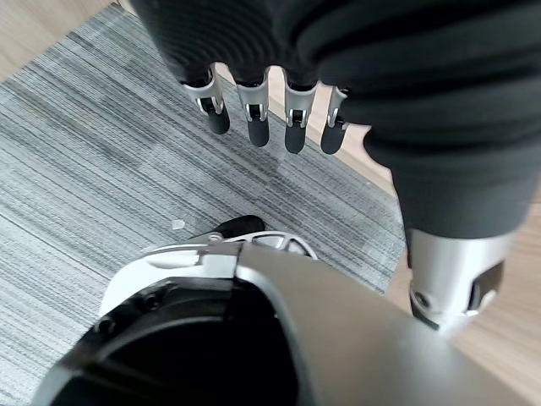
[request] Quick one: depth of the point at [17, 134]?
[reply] 21.7 in
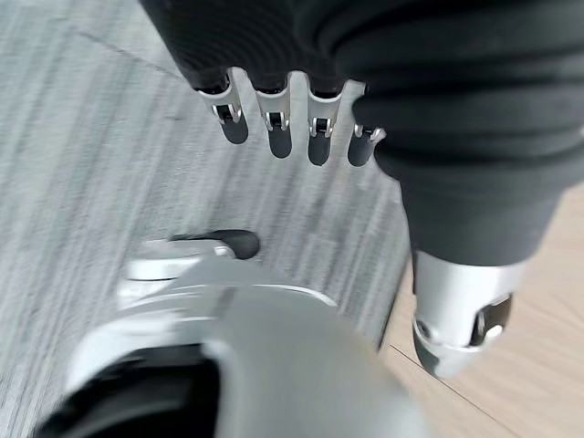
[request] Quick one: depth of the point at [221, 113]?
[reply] 5.9 in
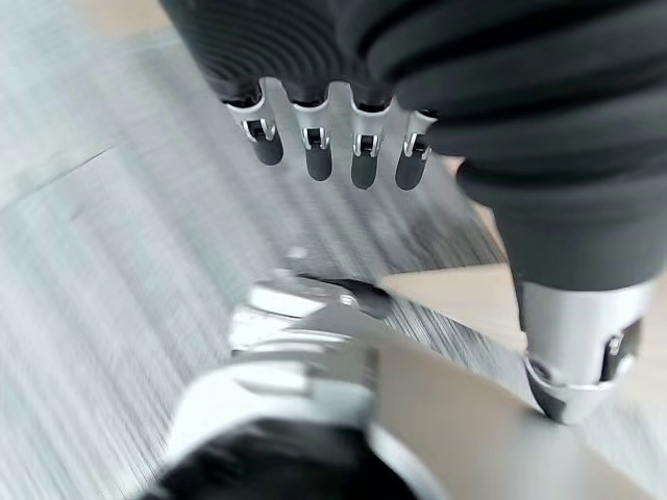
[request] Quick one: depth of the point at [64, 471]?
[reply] 22.5 in
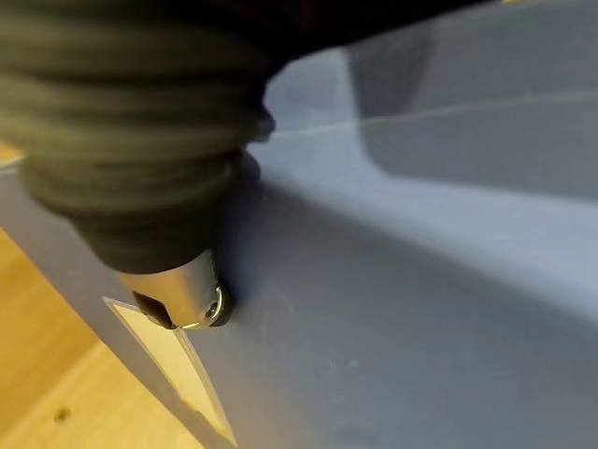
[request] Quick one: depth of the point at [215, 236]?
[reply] 3.1 in
